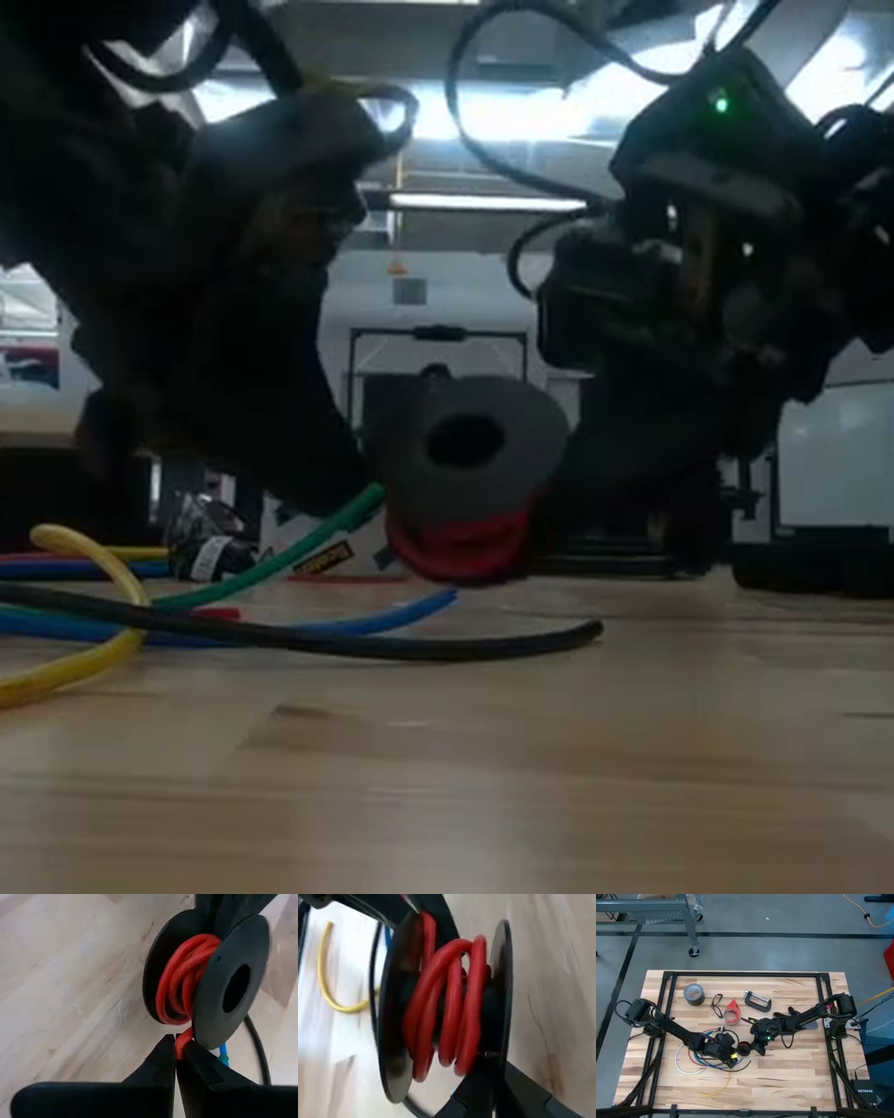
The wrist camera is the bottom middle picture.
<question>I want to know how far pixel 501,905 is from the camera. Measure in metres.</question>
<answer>0.172m</answer>
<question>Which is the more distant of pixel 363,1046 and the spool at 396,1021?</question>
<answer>pixel 363,1046</answer>
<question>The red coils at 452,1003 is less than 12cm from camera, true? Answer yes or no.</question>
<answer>yes</answer>
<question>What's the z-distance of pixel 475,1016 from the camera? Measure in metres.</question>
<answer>0.090m</answer>
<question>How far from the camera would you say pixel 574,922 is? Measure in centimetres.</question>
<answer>13.5cm</answer>
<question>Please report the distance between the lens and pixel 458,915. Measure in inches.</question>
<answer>7.7in</answer>
